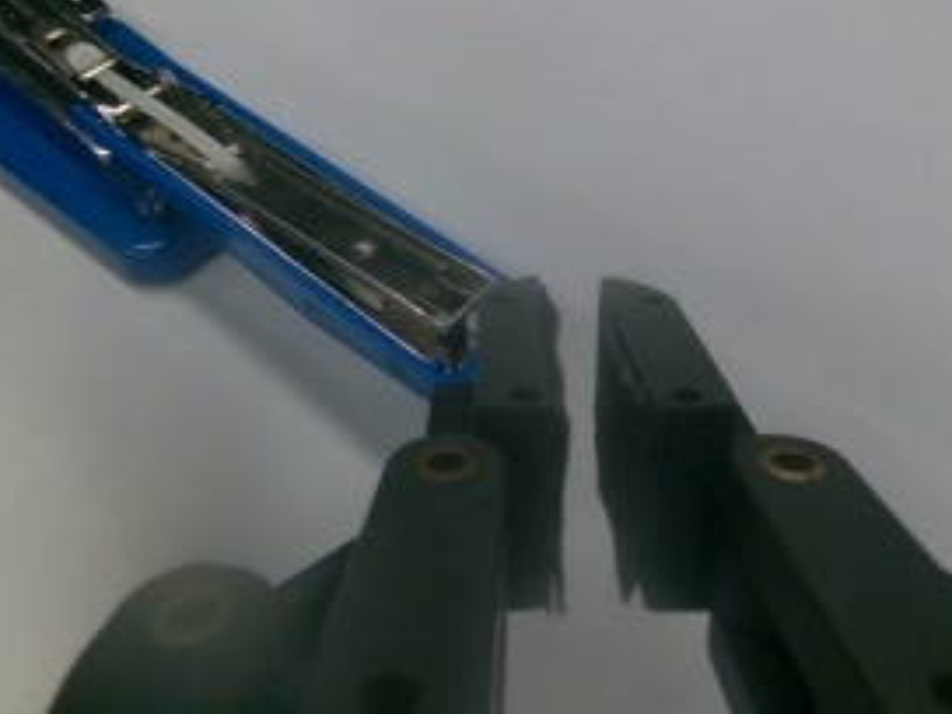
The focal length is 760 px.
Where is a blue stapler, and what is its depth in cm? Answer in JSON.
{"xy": [162, 173], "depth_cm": 15.8}
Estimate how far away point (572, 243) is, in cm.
18.8
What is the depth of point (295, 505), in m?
0.146
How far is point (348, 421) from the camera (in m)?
0.157
